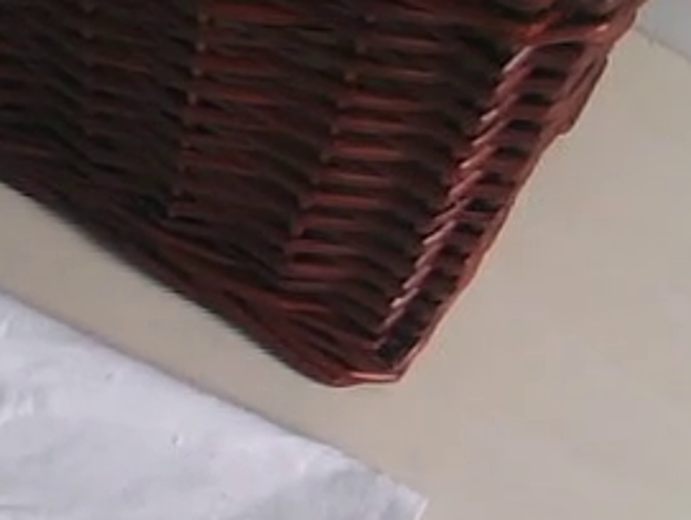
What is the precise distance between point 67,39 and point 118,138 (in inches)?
1.69

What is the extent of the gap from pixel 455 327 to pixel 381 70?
174 mm

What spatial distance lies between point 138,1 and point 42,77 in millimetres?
79

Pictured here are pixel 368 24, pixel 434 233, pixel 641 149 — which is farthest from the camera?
pixel 641 149

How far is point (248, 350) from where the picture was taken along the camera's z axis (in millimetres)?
463

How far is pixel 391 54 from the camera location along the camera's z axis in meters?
0.329

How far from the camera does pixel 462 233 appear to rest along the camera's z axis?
39.6cm

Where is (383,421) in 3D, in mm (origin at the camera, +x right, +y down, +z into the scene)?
(14, 59, 460)

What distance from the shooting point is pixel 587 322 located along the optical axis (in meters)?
0.500

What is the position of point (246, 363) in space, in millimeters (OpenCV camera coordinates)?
(-36, 38, 459)

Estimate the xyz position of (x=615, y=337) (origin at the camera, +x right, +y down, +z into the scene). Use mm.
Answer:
(103, 30, 498)

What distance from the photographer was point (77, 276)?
464 millimetres

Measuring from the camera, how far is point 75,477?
1.380 feet

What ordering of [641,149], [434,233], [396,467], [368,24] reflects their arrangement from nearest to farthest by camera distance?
1. [368,24]
2. [434,233]
3. [396,467]
4. [641,149]

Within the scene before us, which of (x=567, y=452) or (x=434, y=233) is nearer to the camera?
(x=434, y=233)

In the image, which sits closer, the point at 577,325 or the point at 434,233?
the point at 434,233

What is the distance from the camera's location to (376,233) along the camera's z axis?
39.2 centimetres

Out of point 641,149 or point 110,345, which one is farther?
point 641,149

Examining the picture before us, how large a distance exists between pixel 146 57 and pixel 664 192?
0.254 meters

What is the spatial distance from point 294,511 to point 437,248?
0.350 feet

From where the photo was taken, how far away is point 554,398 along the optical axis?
1.573 ft

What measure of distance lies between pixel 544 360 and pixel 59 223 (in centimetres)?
19.2

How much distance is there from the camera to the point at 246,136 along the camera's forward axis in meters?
0.381
